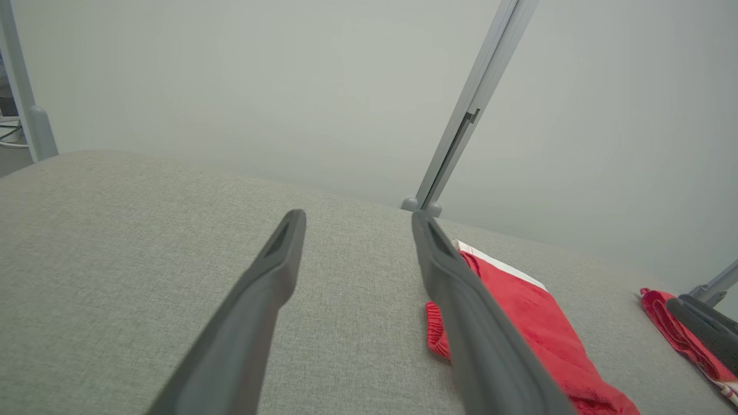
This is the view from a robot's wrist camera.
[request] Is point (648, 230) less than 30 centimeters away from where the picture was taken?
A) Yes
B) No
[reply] B)
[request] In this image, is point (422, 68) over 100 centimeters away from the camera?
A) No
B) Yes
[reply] A)
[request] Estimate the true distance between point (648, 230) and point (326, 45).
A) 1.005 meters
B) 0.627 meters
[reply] A)
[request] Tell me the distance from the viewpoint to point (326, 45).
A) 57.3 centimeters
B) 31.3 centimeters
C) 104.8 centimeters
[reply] A)
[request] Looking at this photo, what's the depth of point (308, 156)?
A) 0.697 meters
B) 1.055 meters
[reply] A)
